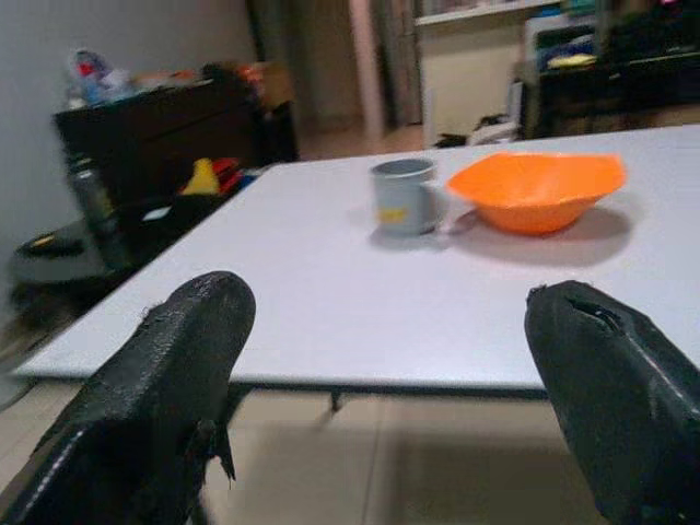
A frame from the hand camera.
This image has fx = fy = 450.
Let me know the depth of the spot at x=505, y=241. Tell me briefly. The range from the camera to the spot at x=505, y=241 is 18.8in.
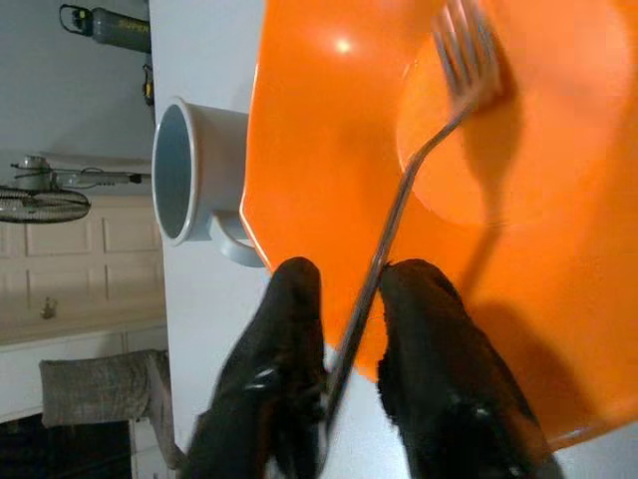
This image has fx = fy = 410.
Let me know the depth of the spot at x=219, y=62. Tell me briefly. The range from the camera to the spot at x=219, y=62 is 14.2in.
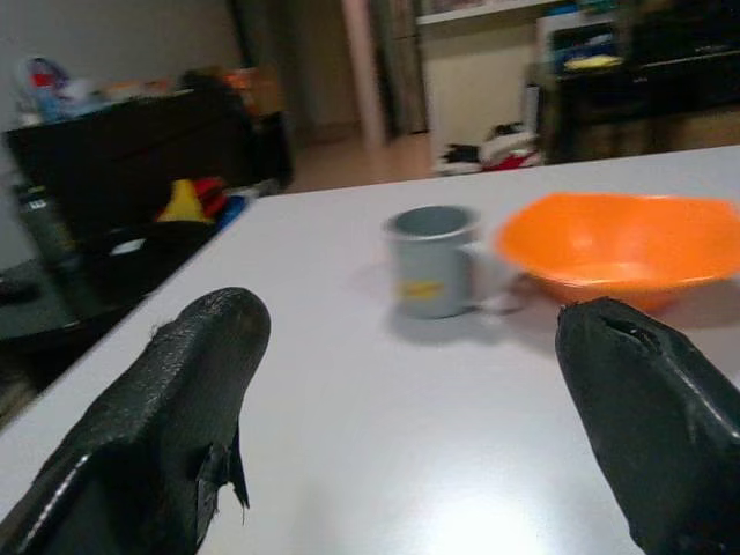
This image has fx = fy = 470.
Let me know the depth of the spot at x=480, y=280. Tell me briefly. The range from the camera to the spot at x=480, y=280 is 17.6in.
